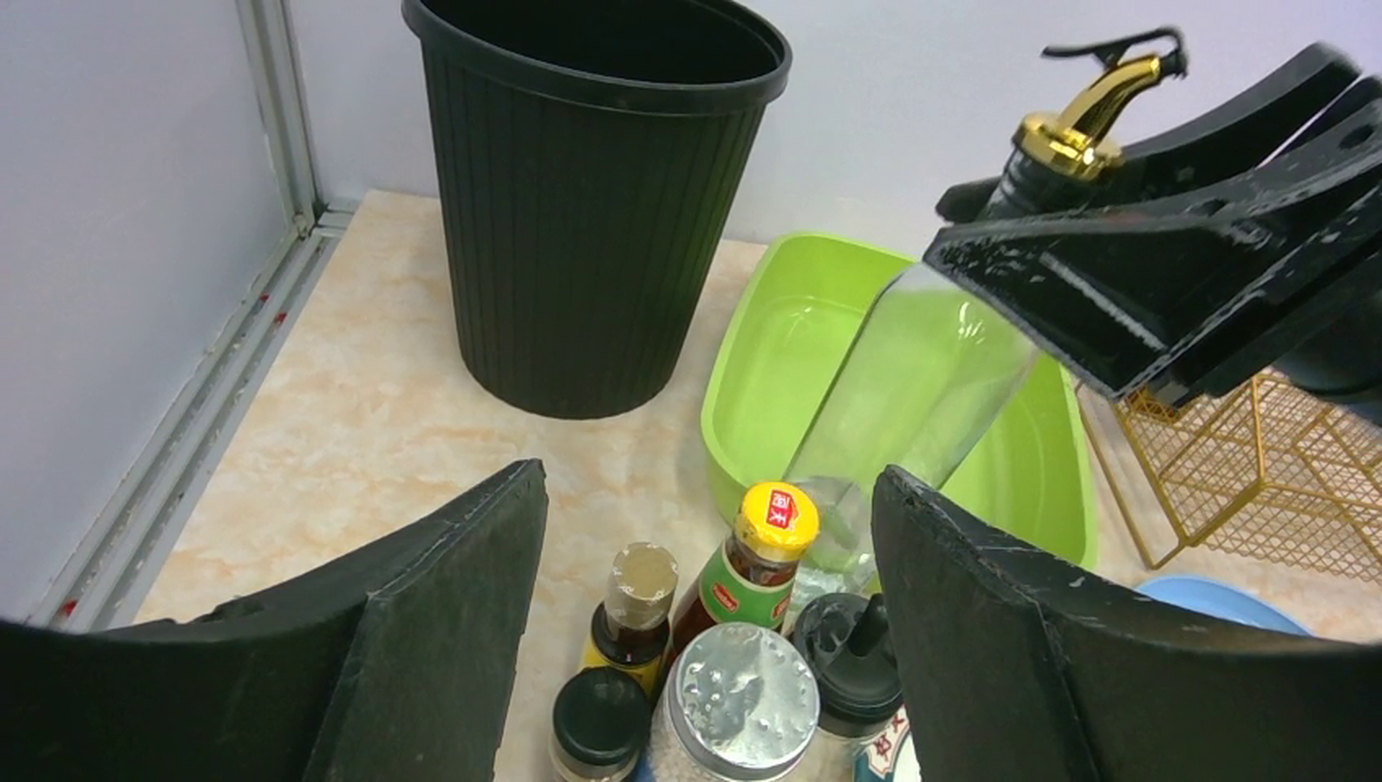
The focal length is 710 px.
Printing this photo line by line beginning at the top, would the metal-lidded jar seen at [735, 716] start printing later than the yellow-capped sauce bottle seen at [740, 593]?
yes
Is the blue plate seen at [1231, 598]'s pixel x-coordinate greater than half the image width?
yes
In pixel coordinates where y counts downward from the top row, which of the yellow-capped sauce bottle seen at [740, 593] or the metal-lidded jar has the larger y value?
the metal-lidded jar
